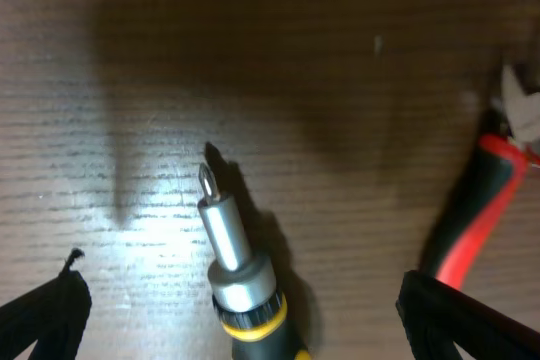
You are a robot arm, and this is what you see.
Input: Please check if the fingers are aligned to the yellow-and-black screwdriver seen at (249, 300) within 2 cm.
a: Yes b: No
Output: a
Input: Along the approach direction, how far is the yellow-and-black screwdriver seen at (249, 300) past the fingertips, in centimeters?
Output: 0.6 cm
